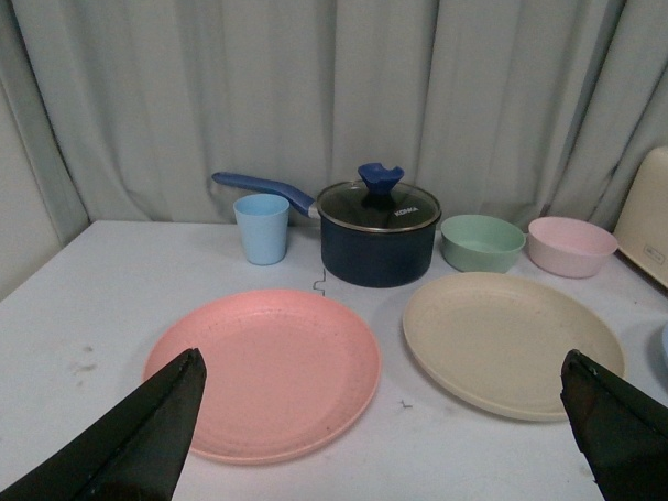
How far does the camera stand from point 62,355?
46.6 cm

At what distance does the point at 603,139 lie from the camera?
2.031 ft

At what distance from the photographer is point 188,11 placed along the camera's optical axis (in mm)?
547

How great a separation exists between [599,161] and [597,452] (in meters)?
0.667

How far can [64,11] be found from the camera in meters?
0.539

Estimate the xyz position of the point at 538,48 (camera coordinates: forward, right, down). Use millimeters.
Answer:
(566, 264, -259)

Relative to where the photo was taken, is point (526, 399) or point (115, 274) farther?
point (115, 274)

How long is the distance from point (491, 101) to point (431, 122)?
8.2cm

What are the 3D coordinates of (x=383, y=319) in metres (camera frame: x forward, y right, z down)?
(0.527, 0.059, 0.083)

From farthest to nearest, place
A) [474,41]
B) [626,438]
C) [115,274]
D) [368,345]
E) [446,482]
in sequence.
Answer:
[115,274] → [474,41] → [368,345] → [446,482] → [626,438]

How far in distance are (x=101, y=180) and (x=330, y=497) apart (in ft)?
1.906

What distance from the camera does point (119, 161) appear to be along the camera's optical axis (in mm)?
665

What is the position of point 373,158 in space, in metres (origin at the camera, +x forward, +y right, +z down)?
(0.647, 0.058, -0.135)

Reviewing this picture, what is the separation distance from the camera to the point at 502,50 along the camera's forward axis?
0.553 metres

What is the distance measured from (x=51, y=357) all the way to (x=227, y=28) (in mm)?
435

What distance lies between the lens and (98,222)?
727mm

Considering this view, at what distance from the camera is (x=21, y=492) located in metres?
0.060

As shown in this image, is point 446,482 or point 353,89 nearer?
point 446,482

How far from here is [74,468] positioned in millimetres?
64

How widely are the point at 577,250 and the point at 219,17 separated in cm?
60.3

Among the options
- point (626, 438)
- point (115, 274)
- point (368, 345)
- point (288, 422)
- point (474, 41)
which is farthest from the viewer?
point (115, 274)

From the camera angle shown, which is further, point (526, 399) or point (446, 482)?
point (526, 399)

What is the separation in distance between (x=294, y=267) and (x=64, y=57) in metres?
0.402
